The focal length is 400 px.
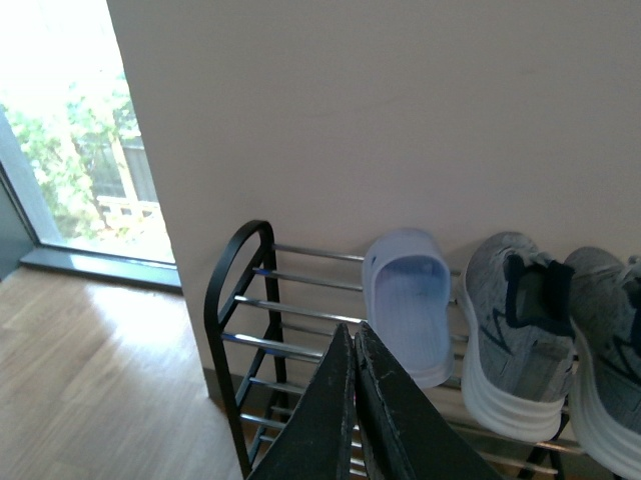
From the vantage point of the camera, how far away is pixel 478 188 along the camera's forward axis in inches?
19.97

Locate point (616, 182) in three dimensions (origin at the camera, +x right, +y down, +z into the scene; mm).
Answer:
(351, -74, 469)

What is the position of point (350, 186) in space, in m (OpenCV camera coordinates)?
(0.039, -0.079, 0.540)

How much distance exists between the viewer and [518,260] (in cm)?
38.5

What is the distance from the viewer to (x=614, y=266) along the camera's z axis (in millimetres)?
404

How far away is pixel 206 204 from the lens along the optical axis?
0.606 metres

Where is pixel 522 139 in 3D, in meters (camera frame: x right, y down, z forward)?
(0.236, -0.124, 0.464)

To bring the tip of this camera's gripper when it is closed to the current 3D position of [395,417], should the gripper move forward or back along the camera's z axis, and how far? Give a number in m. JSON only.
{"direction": "back", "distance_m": 0.033}

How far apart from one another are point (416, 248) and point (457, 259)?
0.135 m

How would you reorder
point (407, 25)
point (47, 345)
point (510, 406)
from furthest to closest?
point (47, 345) → point (407, 25) → point (510, 406)

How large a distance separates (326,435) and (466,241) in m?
0.529

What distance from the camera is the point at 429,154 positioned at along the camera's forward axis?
1.625 feet

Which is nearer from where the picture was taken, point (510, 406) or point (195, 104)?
point (510, 406)

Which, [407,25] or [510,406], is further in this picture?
[407,25]

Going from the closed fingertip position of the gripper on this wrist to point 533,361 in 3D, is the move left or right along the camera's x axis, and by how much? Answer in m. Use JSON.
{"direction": "right", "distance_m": 0.151}

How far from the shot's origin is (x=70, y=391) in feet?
3.299

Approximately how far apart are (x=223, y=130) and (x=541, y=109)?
38.6 centimetres

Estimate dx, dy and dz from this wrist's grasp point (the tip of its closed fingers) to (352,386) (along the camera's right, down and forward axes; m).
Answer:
(-0.002, 0.005, -0.025)

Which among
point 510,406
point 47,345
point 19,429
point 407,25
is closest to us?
point 510,406

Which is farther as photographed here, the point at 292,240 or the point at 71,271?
the point at 71,271

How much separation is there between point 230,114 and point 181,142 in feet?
0.298

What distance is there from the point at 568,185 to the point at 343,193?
279mm

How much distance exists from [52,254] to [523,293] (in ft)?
5.251

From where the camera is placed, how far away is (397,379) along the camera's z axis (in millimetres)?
77

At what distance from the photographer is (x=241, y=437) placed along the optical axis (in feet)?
1.860

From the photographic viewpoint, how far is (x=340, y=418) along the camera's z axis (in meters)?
0.067

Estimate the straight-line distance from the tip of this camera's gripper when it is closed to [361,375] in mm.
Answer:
18
